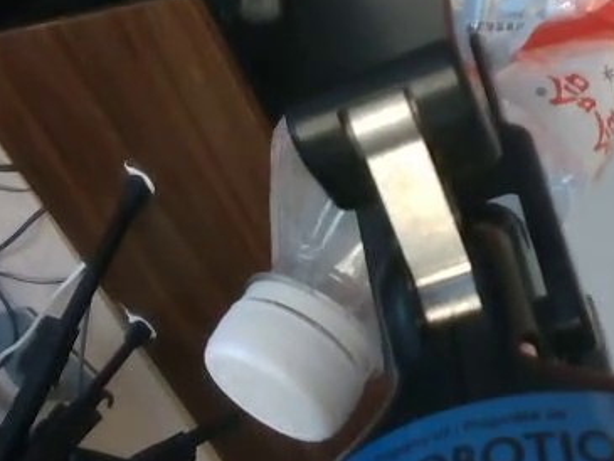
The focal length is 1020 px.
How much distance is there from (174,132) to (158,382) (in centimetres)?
51.0

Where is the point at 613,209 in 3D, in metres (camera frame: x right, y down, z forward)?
(0.196, -0.013, 0.650)

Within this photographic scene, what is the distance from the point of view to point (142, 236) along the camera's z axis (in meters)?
1.068

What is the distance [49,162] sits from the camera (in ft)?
3.522

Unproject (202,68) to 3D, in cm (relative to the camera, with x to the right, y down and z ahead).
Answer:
(-8.5, -13.2, 83.6)

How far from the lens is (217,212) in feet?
3.160

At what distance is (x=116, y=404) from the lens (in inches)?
57.20

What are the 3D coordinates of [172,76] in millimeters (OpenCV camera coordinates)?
(-113, -129, 866)

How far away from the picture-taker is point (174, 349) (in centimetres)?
119.6

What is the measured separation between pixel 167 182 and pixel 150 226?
0.283ft

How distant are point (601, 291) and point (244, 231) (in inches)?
14.40

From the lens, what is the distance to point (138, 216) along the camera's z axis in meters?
1.047

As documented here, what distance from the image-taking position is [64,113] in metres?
0.994

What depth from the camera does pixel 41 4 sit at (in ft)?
5.851

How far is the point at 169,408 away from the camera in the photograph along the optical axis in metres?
1.365
